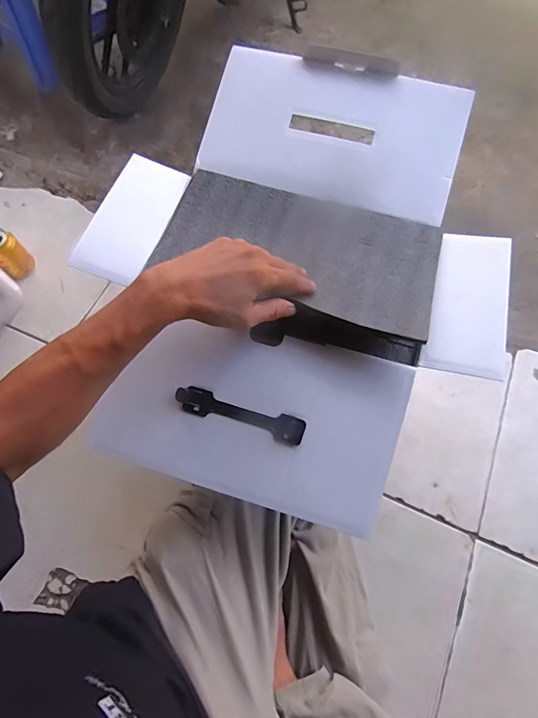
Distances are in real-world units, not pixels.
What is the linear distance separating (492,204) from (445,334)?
76.4 centimetres

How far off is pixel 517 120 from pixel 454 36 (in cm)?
42.5

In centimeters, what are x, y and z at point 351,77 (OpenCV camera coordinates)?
(10.8, -36.8, 49.7)

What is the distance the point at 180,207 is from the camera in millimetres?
487

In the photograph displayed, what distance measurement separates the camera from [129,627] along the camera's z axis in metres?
0.398

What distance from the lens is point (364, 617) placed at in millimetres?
544

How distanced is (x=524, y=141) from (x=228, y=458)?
47.22 inches

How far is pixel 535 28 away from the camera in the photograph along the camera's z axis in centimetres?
125.5

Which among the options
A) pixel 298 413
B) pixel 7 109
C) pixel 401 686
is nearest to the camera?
pixel 298 413

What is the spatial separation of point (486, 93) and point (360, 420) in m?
1.324

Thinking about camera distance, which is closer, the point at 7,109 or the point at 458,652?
the point at 458,652

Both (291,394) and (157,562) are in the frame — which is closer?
(291,394)

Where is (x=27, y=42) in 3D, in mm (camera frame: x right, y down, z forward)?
(-659, -863, 1039)

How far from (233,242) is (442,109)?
0.348m

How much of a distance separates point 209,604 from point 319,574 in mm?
151

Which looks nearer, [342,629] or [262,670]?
[262,670]

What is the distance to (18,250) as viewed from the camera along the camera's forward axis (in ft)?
2.424

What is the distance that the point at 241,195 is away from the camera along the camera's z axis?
19.34 inches

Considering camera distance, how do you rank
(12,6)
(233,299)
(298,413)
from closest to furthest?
(233,299) < (298,413) < (12,6)

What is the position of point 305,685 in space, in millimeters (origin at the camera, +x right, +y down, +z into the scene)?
(44, 392, 457)

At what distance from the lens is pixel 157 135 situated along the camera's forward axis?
1.073 m

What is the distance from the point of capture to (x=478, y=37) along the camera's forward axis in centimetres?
128.0

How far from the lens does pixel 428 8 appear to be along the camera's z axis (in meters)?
1.391
